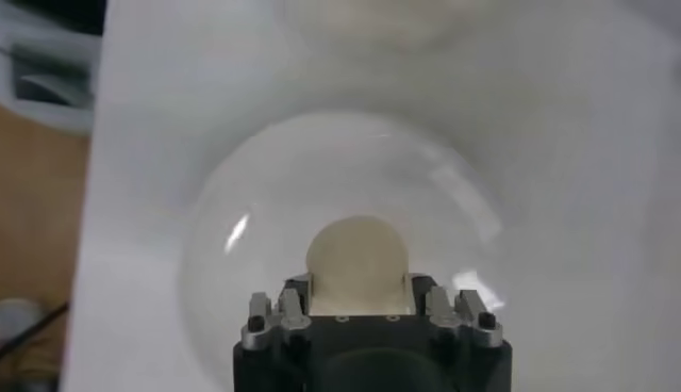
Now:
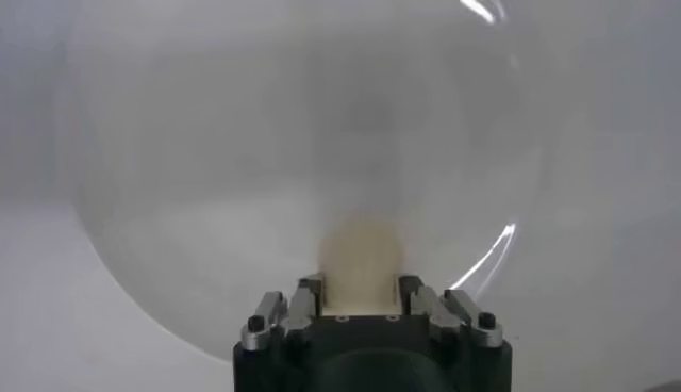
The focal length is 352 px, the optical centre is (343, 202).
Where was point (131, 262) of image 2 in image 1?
[194, 320]
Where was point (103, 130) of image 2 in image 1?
[205, 235]
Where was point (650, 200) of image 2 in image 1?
[583, 378]
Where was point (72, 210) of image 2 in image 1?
[168, 275]
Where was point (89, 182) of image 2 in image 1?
[186, 265]
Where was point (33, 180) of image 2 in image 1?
[152, 251]
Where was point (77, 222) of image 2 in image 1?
[169, 283]
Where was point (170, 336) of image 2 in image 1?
[202, 375]
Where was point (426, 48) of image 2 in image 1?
[432, 231]
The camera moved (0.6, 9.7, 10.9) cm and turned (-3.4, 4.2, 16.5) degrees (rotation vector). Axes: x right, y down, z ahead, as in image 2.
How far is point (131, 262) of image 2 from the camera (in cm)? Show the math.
Same point in image 1: (194, 320)
Lens distortion: small
Without the rotation = (194, 320) rotated by (3.4, -4.2, -16.5) degrees = (204, 342)
Shift in y = 342 − 262 = 80 px
Pixels from centre = 342 − 202 = 140 px
Depth = (focal length × move down − pixels from centre × move ahead) ÷ shift = (352 × 9.7 − 140 × 10.9) ÷ 80 = (3414.4 − 1526) ÷ 80 = 1888.4 ÷ 80 = 23.6 cm
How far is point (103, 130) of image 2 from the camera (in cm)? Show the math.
Same point in image 1: (205, 235)
Lens distortion: small
Without the rotation = (205, 235) rotated by (3.4, -4.2, -16.5) degrees = (188, 257)
Shift in y = 257 − 130 = 127 px
Pixels from centre = 257 − 202 = 55 px
Depth = (focal length × move down − pixels from centre × move ahead) ÷ shift = (352 × 9.7 − 55 × 10.9) ÷ 127 = (3414.4 − 599.5) ÷ 127 = 2814.9 ÷ 127 = 22.2 cm
